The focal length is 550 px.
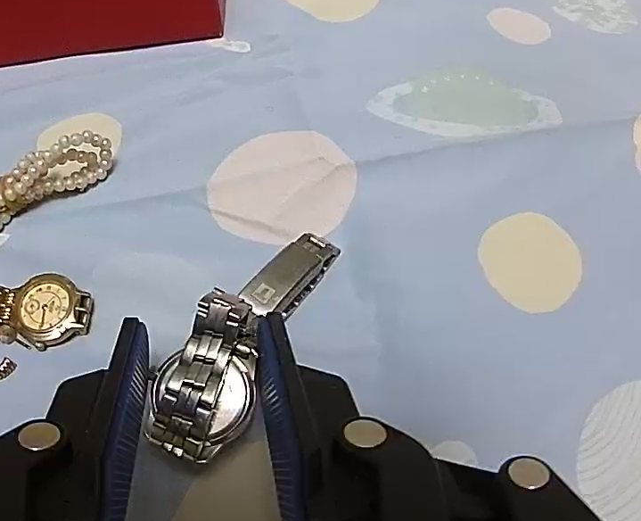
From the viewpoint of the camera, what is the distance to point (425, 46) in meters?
0.21

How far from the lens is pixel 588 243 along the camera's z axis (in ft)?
0.54

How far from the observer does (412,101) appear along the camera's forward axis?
196 millimetres

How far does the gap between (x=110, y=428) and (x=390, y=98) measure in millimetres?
157

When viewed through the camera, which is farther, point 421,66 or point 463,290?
point 421,66

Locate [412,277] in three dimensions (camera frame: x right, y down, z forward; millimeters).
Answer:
(27, 5, 159)

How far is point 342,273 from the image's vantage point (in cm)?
15.9

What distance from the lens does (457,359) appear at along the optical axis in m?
0.15

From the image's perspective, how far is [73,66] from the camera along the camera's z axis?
0.688 feet

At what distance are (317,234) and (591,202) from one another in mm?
96

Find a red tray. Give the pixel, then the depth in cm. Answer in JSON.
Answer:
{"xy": [56, 3], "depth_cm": 18.8}

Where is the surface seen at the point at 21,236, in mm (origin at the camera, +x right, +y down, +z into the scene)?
(-99, -6, 164)

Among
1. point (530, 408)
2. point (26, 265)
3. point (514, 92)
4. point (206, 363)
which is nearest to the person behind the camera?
point (206, 363)

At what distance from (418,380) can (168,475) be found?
0.07 meters

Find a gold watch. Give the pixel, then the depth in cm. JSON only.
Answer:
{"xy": [20, 310], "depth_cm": 14.6}

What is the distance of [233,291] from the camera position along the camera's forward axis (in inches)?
6.15

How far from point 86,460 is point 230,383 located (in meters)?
0.05

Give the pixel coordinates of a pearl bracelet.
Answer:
[28,181]

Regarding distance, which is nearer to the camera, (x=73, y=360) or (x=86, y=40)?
(x=73, y=360)

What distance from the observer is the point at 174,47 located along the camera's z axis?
21.4 cm

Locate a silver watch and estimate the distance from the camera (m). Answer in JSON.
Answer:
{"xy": [212, 386], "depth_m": 0.115}
